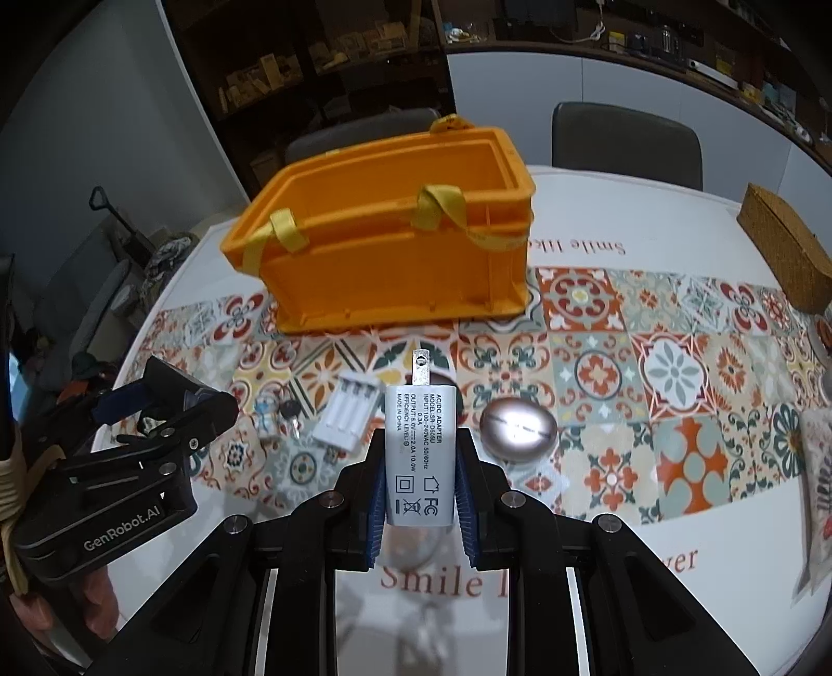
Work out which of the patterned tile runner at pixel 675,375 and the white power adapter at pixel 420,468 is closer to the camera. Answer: white power adapter
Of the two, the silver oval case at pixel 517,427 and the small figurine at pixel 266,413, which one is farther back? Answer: small figurine
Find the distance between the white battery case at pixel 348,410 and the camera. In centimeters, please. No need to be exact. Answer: 30
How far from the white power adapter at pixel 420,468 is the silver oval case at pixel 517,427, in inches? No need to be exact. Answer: 6
